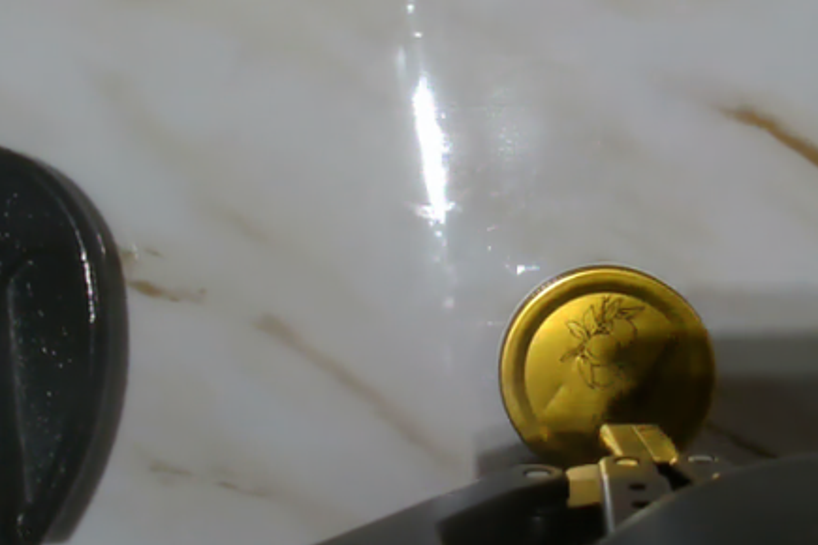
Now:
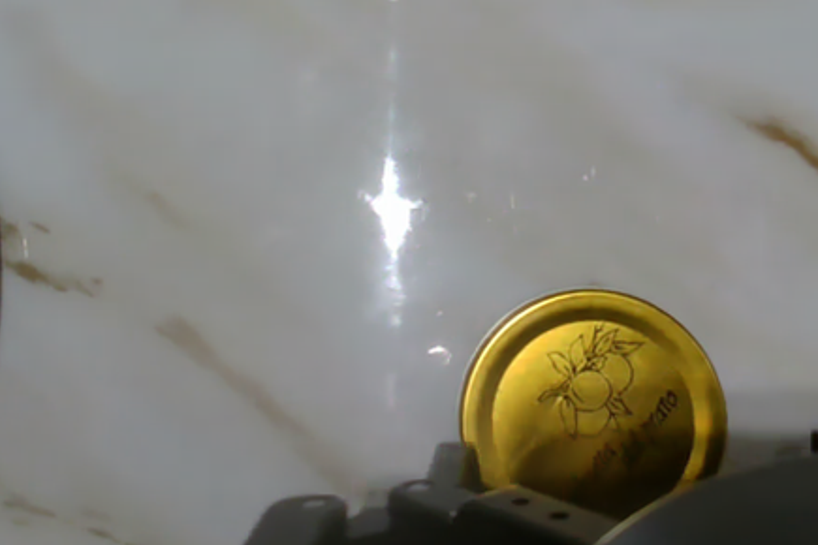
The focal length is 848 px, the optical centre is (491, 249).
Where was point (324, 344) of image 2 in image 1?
[386, 327]
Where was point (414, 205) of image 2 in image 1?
[449, 207]
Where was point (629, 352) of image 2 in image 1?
[631, 316]
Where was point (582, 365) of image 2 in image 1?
[594, 330]
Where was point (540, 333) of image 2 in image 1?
[558, 307]
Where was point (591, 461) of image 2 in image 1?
[606, 404]
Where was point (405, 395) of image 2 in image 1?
[455, 362]
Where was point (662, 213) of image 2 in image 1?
[655, 195]
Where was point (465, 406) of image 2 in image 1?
[502, 370]
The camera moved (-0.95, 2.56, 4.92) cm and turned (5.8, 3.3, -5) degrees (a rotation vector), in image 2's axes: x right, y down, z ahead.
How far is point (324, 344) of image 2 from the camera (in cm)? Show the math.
Same point in image 1: (386, 327)
Lens distortion: small
With the camera's turn undone = (386, 327) rotated by (-5.8, -3.3, 5) degrees = (324, 404)
Disparity in y = 404 - 344 = 60 px
Pixels from centre = 404 - 249 = 155 px
Depth = (focal length × move down - pixels from centre × move ahead) / disparity = (848 × 2.56 - 155 × 4.92) / 60 = (2170.88 - 762.6) / 60 = 1408.28 / 60 = 23.5 cm
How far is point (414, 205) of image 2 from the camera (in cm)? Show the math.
Same point in image 1: (449, 207)
Lens distortion: small
With the camera's turn undone = (449, 207) rotated by (-5.8, -3.3, 5) degrees = (400, 287)
Disparity in y = 287 - 205 = 82 px
Pixels from centre = 287 - 249 = 38 px
Depth = (focal length × move down - pixels from centre × move ahead) / disparity = (848 × 2.56 - 38 × 4.92) / 82 = (2170.88 - 186.96) / 82 = 1983.92 / 82 = 24.2 cm
